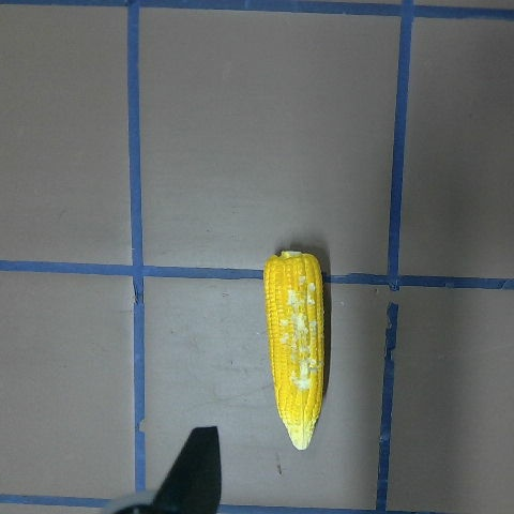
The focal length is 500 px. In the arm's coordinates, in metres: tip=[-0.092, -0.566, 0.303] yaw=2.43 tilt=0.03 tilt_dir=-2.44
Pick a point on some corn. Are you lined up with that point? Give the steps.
Corn: at (293, 284)
Going straight down, the gripper lands at: (343, 292)
Error right in the image ~ -0.043 m
Error up in the image ~ 0.016 m
Image right, in the arm's axes = (cos(yaw), sin(yaw)) = (cos(2.43), sin(2.43)) = (-0.757, 0.653)
Image up, in the arm's axes = (-sin(yaw), cos(yaw)) = (-0.653, -0.757)
Move = error right * image right + error up * image up = -0.043 * (-0.757, 0.653) + 0.016 * (-0.653, -0.757) = (0.022, -0.040) m
Goal = tip + move = (-0.092, -0.566) + (0.022, -0.040) = (-0.070, -0.606) m
Length of the move = sqrt(0.022**2 + (-0.040)**2) = 0.046 m
Lined up (within 0.02 m)? 0.046 >= 0.02, so no
